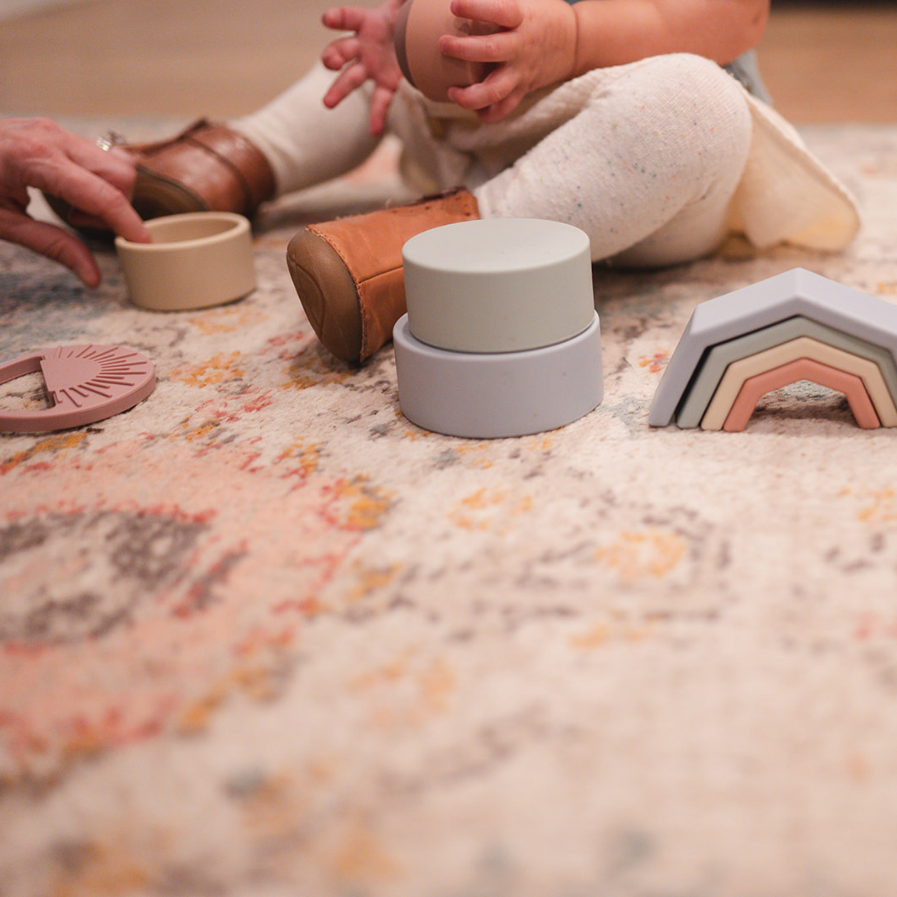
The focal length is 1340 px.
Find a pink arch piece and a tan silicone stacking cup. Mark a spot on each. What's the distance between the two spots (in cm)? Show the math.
Pink arch piece: pixel (802, 374), depth ≈ 51.4 cm
Tan silicone stacking cup: pixel (190, 262), depth ≈ 66.1 cm
Offset across the image ≈ 27.0 cm
Depth offset = 66.1 - 51.4 = 14.7 cm
Distance = √(offset across the image² + depth offset²) = √(27.0² + 14.7²) = 30.7 cm
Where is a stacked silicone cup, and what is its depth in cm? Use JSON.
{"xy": [499, 328], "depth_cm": 51.5}
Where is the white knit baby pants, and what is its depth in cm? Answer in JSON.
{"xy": [553, 154], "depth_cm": 61.2}
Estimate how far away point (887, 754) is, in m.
0.400
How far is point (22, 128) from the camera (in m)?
0.653
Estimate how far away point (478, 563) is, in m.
0.465
